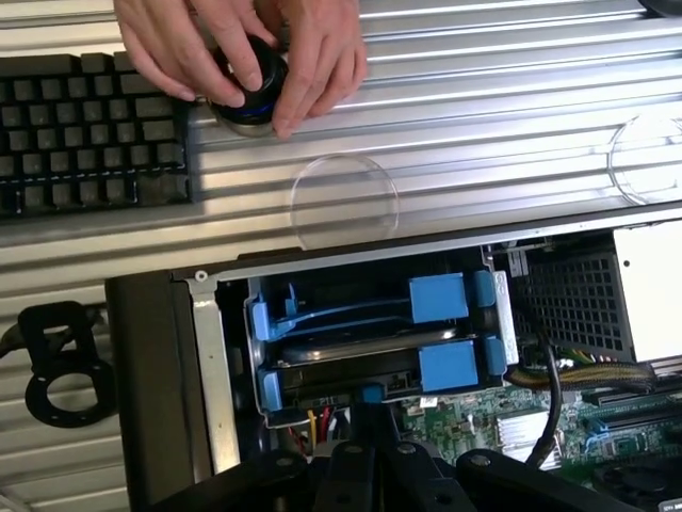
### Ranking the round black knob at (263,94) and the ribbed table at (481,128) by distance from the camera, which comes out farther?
The ribbed table.

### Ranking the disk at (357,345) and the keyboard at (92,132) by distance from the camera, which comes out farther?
The keyboard.

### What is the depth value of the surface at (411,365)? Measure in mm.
199 millimetres.

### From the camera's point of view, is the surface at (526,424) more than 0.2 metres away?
Yes.

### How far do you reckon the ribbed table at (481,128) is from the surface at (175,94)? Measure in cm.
25.8 centimetres.

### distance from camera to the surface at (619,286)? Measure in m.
0.195 metres.

